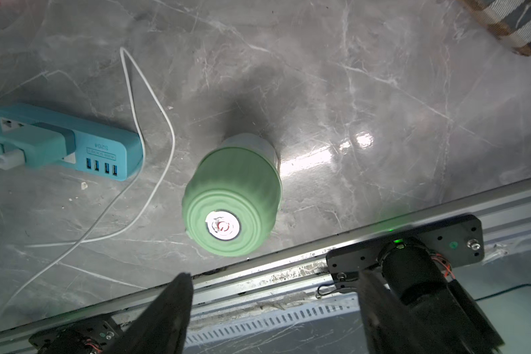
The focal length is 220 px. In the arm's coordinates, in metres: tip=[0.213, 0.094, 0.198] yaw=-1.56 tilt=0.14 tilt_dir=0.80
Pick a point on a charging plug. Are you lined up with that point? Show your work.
Charging plug: at (44, 142)
Where the gripper would land: (286, 143)
Offset right in the image: about -0.241 m
Offset up in the image: about 0.015 m
Image right, in the arm's axes = (cos(yaw), sin(yaw)) = (cos(-1.56), sin(-1.56)) = (0.011, -1.000)
Image up, in the arm's axes = (-sin(yaw), cos(yaw)) = (1.000, 0.011)
Move = offset right * image right + offset up * image up = -0.241 * (0.011, -1.000) + 0.015 * (1.000, 0.011) = (0.012, 0.241) m
New position = tip + move = (0.213, 0.094) + (0.012, 0.241) = (0.225, 0.335) m
Length of the move = sqrt(0.012^2 + 0.241^2) = 0.241 m
Lined up (within 0.02 m)? 0.241 >= 0.02, so no
